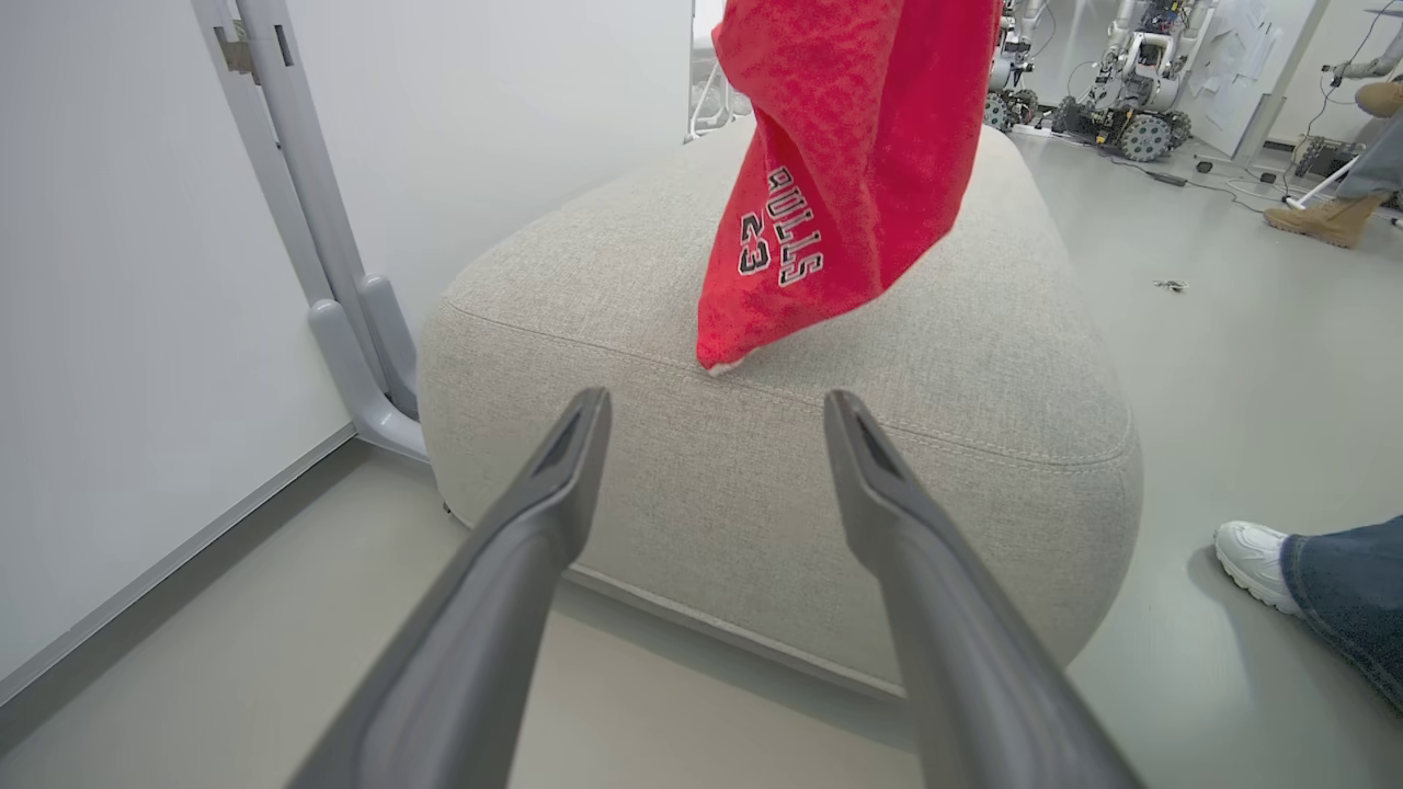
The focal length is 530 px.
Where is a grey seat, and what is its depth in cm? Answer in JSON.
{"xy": [768, 492], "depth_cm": 34.1}
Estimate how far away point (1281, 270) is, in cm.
144.1
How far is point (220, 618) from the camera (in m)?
0.510
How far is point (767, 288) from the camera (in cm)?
29.6
